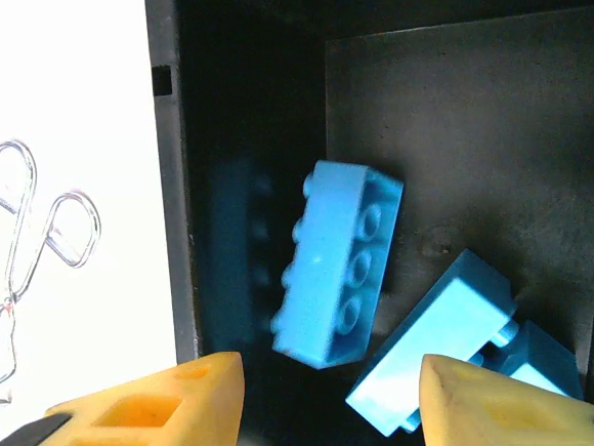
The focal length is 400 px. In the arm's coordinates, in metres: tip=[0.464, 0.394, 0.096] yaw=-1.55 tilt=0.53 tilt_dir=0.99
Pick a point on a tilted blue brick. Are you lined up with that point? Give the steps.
Tilted blue brick: at (338, 265)
Where the gripper would land: (411, 286)
Gap right in the image ≈ -0.015 m
Gap up in the image ≈ 0.015 m
Image right, in the arm's axes = (cos(yaw), sin(yaw)) = (cos(-1.55), sin(-1.55)) = (0.021, -1.000)
Image up, in the arm's axes = (-sin(yaw), cos(yaw)) = (1.000, 0.021)
Move = gap right · image right + gap up · image up = -0.015 · (0.021, -1.000) + 0.015 · (1.000, 0.021) = (0.015, 0.015) m
New position = tip + move = (0.464, 0.394) + (0.015, 0.015) = (0.479, 0.409) m
Length of the move = √(0.015² + 0.015²) = 0.021 m
Lined up (within 0.02 m)? 0.021 ≥ 0.02, so no
